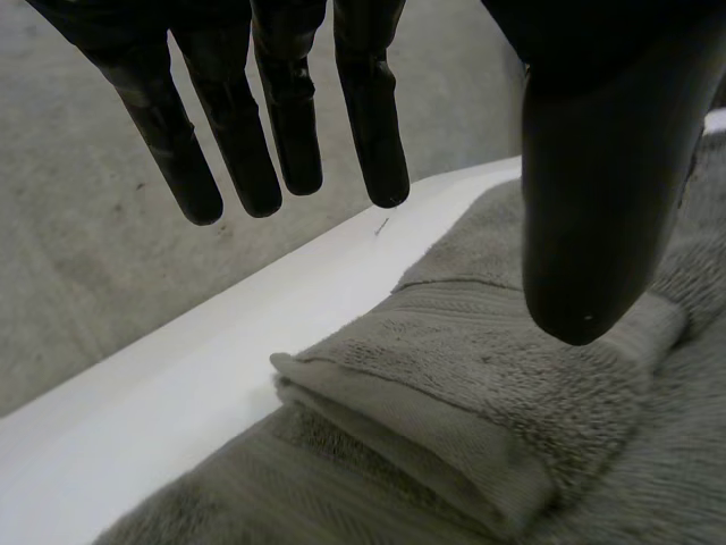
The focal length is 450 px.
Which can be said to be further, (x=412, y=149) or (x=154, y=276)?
(x=412, y=149)

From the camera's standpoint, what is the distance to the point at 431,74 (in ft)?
3.13

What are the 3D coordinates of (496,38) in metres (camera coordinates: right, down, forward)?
(0.342, -0.617, 1.145)

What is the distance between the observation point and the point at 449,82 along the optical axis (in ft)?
3.28

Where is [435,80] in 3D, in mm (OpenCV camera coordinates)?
(154, -427, 964)

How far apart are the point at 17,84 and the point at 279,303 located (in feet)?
1.19

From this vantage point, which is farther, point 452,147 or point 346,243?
point 452,147

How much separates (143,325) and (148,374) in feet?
0.49

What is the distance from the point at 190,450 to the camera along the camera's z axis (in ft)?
0.90

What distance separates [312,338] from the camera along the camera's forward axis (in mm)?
360

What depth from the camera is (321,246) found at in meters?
0.66

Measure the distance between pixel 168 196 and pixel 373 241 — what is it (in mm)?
272

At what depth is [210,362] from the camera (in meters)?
0.39

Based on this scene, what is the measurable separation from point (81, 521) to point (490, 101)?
1.15 meters

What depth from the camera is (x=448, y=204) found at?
58.3 centimetres

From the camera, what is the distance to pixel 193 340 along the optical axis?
1.544 ft

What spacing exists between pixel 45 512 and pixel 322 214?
552mm

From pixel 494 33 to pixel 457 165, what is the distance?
1.343ft

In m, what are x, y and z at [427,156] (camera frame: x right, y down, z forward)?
(0.133, -0.254, 0.940)

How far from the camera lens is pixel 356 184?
80.0cm

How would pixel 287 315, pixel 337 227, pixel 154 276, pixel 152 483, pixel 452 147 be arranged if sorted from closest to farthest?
pixel 152 483 < pixel 287 315 < pixel 154 276 < pixel 337 227 < pixel 452 147

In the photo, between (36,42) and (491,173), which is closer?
(36,42)

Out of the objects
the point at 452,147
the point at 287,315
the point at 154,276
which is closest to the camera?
the point at 287,315
